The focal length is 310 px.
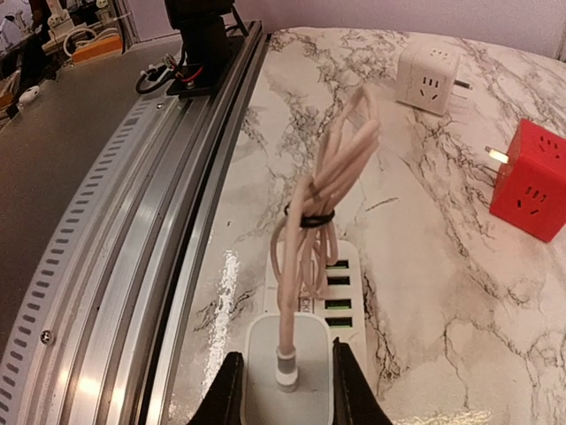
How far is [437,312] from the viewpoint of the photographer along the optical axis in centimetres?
15.7

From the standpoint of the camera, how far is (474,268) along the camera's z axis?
6.67 inches

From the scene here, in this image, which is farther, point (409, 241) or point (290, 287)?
point (409, 241)

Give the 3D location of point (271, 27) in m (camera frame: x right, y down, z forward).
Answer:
(-0.008, -0.368, 0.541)

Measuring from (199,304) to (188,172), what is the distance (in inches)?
4.90

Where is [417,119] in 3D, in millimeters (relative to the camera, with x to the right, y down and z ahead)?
(141, -91, 273)

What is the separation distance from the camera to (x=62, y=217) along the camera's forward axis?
243mm

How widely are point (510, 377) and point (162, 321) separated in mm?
214

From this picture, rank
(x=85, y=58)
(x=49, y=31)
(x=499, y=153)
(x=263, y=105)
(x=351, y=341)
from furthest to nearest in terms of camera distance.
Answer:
(x=49, y=31) → (x=85, y=58) → (x=263, y=105) → (x=499, y=153) → (x=351, y=341)

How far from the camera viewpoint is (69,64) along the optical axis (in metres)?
0.598

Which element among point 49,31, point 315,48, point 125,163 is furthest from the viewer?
point 49,31

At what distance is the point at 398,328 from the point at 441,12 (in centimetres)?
61.8

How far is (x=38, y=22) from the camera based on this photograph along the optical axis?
2109 millimetres

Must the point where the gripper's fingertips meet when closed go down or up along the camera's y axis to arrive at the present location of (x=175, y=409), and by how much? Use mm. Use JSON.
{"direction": "down", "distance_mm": 57}

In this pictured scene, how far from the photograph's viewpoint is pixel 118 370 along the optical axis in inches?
6.02

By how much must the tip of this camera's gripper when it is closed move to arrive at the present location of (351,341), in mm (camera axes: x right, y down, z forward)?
(33, 6, 32)

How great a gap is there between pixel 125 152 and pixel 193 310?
0.199 metres

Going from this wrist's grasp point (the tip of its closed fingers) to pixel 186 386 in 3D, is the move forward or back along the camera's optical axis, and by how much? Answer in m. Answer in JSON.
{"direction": "forward", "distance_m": 0.052}

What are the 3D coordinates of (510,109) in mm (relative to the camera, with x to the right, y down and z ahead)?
(285, -123, 281)

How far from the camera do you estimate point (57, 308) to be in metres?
0.181

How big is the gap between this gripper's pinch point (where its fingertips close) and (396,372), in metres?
0.085

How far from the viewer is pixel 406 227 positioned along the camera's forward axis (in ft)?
0.647

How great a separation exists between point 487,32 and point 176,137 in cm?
66.2

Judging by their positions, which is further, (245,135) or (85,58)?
(85,58)

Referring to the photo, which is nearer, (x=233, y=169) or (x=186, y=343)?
(x=186, y=343)

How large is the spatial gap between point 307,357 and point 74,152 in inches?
14.14

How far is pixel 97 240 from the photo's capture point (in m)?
0.219
